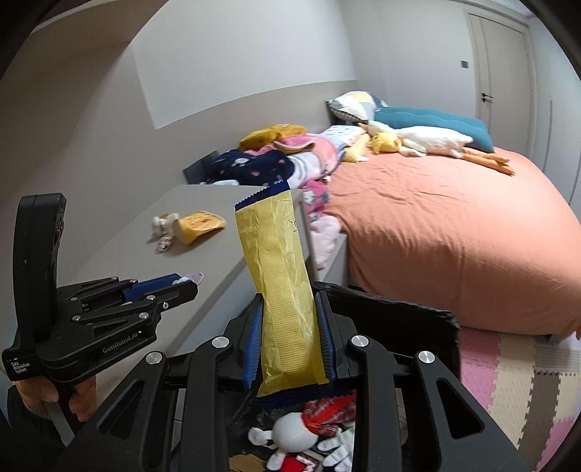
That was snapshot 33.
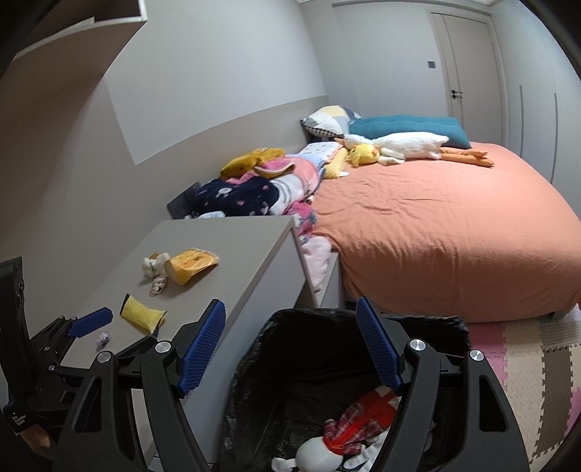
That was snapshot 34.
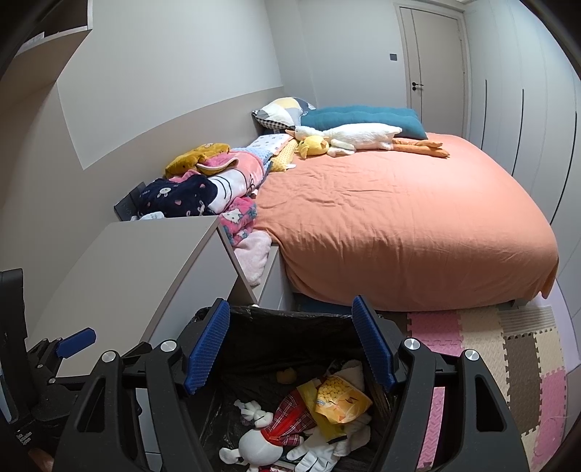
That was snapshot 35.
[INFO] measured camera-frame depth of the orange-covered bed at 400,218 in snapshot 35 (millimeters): 801
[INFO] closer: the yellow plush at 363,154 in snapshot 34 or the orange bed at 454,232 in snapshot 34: orange bed
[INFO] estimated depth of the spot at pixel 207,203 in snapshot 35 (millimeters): 667
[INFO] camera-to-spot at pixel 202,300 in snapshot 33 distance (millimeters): 284
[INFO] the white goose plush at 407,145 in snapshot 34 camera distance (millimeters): 1244
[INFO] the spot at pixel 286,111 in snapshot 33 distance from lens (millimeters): 1119
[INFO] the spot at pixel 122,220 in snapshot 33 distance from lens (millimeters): 543
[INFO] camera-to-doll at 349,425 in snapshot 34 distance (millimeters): 301
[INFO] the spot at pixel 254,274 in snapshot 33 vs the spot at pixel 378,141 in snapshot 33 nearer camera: spot at pixel 254,274 in snapshot 33
